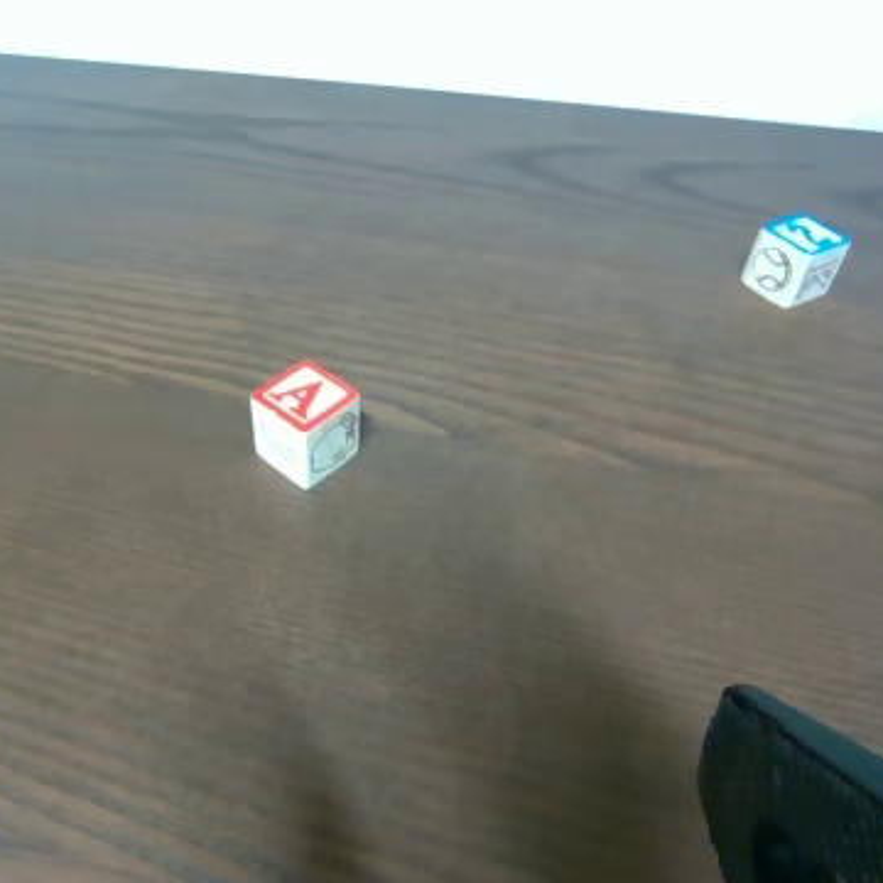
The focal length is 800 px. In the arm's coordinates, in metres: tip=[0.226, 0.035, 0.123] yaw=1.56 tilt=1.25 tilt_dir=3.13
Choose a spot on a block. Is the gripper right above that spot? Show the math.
Block: at (307, 401)
Spot straight below the gripper: below the picture
Error right in the picture ≈ -0.008 m
Error up in the picture ≈ 0.173 m
Picture right, in the arm's axes = (cos(yaw), sin(yaw)) = (cos(1.56), sin(1.56)) = (0.011, 1.000)
Picture up, in the arm's axes = (-sin(yaw), cos(yaw)) = (-1.000, 0.011)
Move = error right × picture right + error up × picture up = -0.008 × (0.011, 1.000) + 0.173 × (-1.000, 0.011) = (-0.173, -0.006) m
New position = tip + move = (0.226, 0.035) + (-0.173, -0.006) = (0.053, 0.029) m
Distance to move = √((-0.173)² + (-0.006)²) = 0.173 m
Lined up (within 0.02 m)? 0.173 ≥ 0.02, so no
